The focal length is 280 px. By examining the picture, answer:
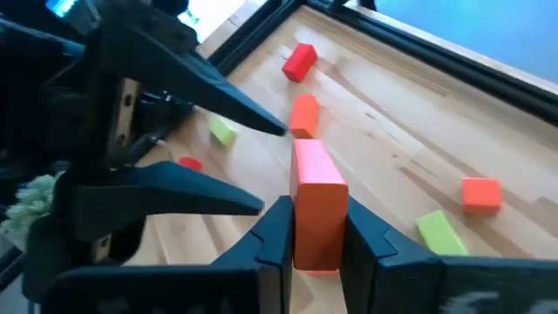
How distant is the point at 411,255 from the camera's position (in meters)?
0.062

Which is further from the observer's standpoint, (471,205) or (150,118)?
(471,205)

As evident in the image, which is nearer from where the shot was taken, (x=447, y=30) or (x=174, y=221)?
(x=447, y=30)

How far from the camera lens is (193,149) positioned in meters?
0.549

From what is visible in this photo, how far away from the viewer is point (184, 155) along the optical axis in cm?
55.3

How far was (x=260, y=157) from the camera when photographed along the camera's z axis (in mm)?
465

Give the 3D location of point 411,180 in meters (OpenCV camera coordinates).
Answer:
(0.153, 0.027, 0.343)

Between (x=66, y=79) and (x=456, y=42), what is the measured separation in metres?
0.456

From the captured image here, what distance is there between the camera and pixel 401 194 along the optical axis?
1.119ft

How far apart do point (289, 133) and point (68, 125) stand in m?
0.345

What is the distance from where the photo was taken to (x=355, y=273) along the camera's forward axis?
0.073 meters

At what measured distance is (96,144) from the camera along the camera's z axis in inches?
5.53

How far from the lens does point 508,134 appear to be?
0.317 m

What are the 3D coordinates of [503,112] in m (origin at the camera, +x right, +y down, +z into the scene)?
(0.256, -0.054, 0.330)

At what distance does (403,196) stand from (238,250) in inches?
12.37

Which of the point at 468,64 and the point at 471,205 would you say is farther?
the point at 468,64

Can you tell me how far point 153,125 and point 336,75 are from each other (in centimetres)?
36.4

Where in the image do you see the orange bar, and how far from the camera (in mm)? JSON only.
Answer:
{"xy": [316, 205], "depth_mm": 85}
